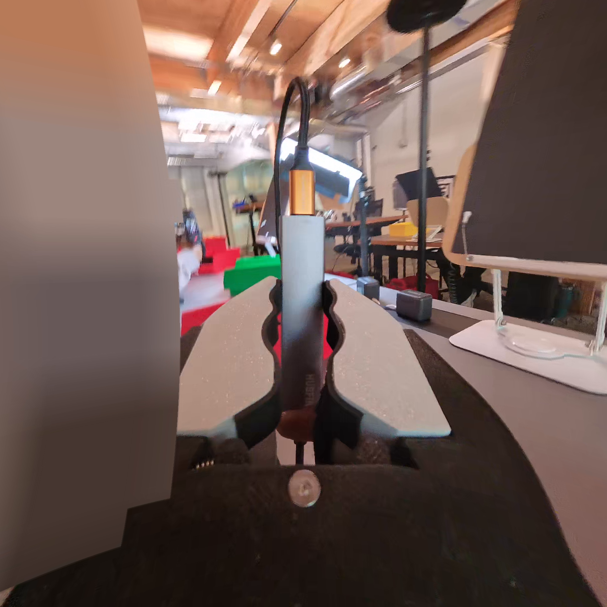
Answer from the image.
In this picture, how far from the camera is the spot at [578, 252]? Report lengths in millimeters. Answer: 383mm
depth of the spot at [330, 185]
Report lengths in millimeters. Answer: 885mm
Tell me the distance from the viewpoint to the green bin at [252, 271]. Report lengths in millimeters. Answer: 933mm
